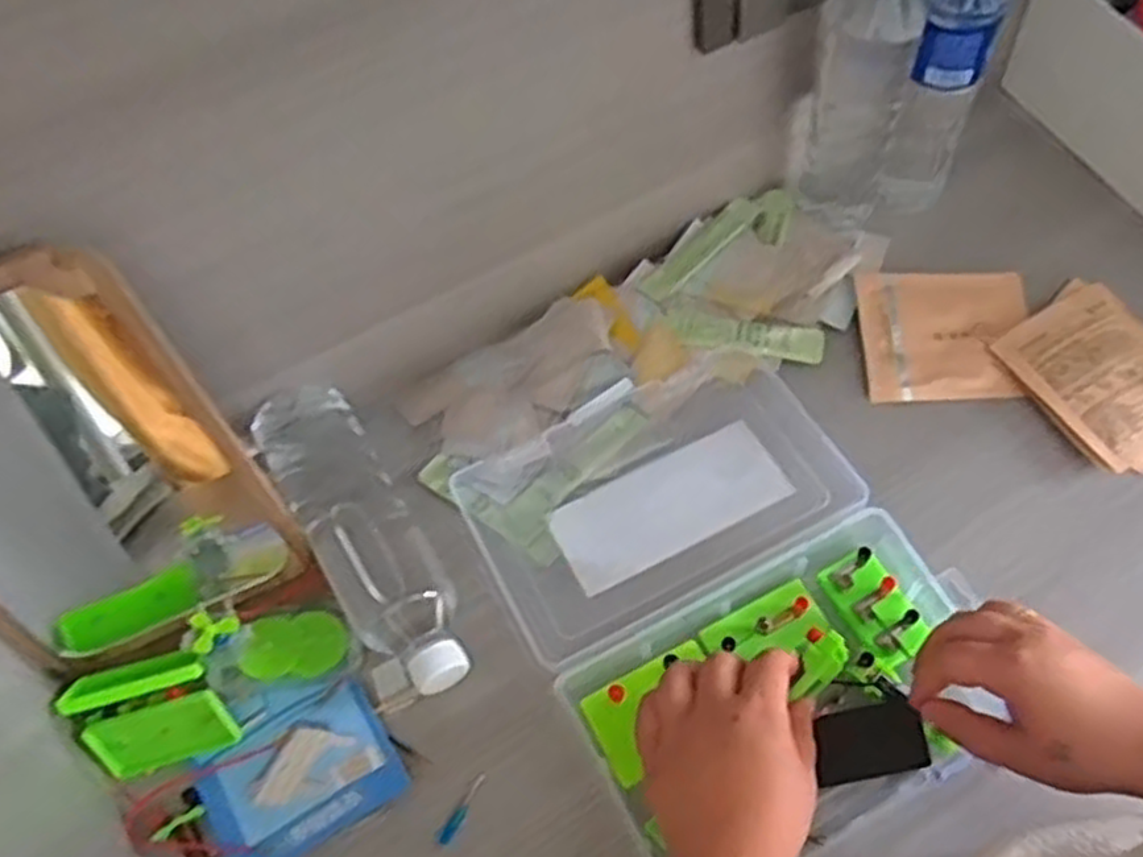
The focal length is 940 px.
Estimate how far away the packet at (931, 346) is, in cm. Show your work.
Endpoints: (857, 316), (1027, 316)
Actual size ≈ 12.3 cm
Size in the image = 1027 − 857 = 170 px
Depth = focal length × actual size / size in the image = 940 × 12.3 / 170 = 68.0 cm
